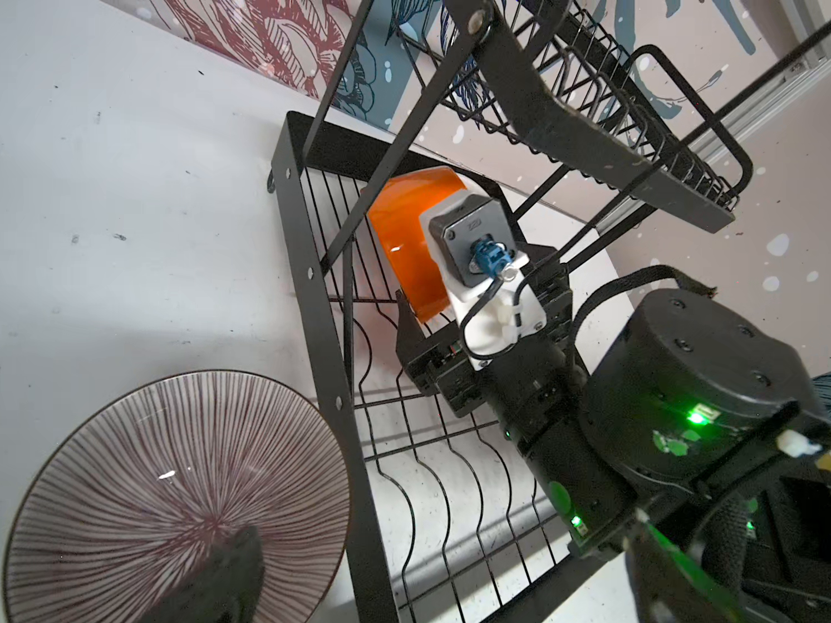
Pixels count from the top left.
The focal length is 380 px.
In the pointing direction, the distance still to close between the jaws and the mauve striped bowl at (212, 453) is 8.5 centimetres.
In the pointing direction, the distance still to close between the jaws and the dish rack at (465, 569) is 10.8 centimetres.
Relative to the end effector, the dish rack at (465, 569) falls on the right.
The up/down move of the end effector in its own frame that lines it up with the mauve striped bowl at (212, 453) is 5.3 centimetres down.
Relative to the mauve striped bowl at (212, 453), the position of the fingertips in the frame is lower.
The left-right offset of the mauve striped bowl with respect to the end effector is 11.6 centimetres left.
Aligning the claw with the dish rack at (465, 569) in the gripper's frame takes 1.8 centimetres right and 18.2 centimetres down.
